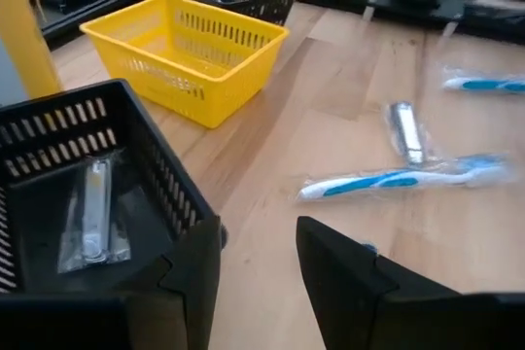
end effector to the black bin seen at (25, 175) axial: 11 centimetres
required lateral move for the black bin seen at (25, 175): left
